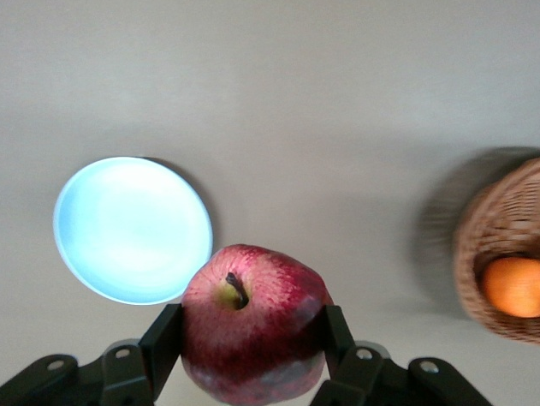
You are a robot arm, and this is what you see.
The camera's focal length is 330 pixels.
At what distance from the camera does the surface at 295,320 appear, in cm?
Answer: About 13 cm.
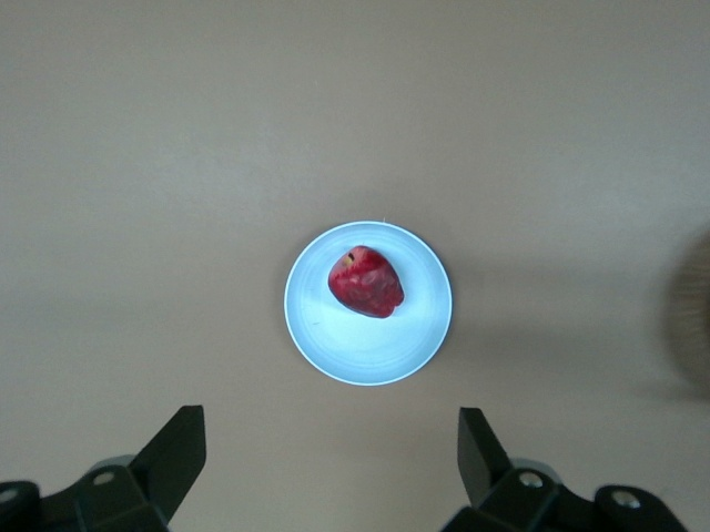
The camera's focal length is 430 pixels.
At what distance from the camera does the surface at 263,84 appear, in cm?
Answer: About 51 cm.
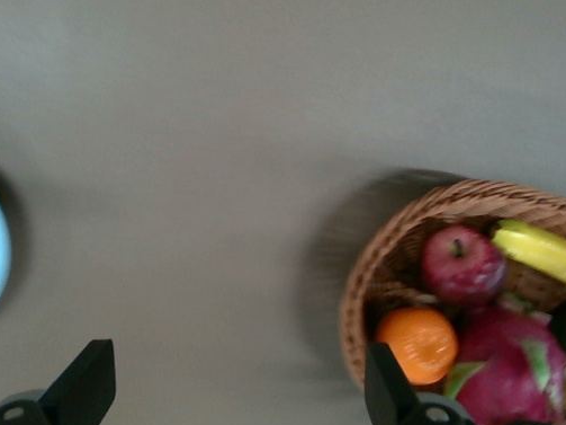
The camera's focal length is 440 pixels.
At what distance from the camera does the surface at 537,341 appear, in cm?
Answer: About 39 cm.
